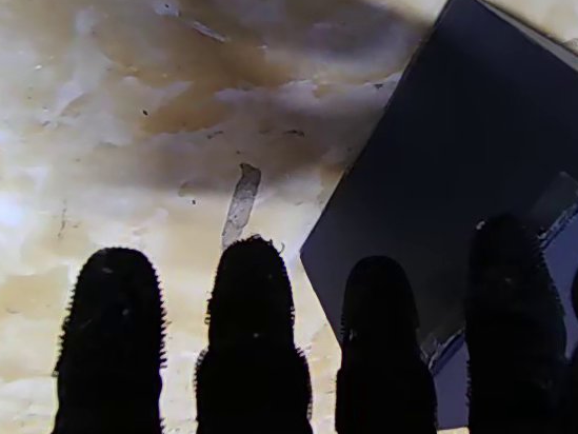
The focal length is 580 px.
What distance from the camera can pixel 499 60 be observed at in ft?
0.501

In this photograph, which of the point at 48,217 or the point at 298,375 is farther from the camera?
the point at 48,217

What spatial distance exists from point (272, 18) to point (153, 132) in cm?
5.4

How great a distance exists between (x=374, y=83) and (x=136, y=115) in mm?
81

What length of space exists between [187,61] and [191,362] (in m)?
0.153

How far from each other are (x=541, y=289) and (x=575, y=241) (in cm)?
3.0

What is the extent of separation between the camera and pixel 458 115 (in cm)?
16.4

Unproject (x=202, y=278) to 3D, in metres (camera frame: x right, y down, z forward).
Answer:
(-0.034, 0.025, 0.253)

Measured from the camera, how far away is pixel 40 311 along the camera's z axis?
242 millimetres

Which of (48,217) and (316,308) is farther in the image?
(316,308)

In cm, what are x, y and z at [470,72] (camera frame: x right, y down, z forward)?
(5.7, -4.6, 17.3)

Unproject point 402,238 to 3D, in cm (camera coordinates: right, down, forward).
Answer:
(3.5, 0.7, 17.3)

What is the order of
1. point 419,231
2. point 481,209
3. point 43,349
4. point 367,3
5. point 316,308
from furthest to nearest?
1. point 316,308
2. point 43,349
3. point 367,3
4. point 419,231
5. point 481,209

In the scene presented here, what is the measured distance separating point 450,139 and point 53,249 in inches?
5.71

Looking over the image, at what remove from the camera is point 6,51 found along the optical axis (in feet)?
0.578

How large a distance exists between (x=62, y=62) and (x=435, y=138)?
110mm

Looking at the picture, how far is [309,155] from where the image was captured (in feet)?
0.736

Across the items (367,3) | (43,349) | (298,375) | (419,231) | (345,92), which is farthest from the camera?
(43,349)

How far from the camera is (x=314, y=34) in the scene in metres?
0.192

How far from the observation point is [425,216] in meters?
0.165

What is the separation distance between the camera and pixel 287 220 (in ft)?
0.799

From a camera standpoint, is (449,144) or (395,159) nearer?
(449,144)

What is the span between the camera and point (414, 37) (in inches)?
7.90
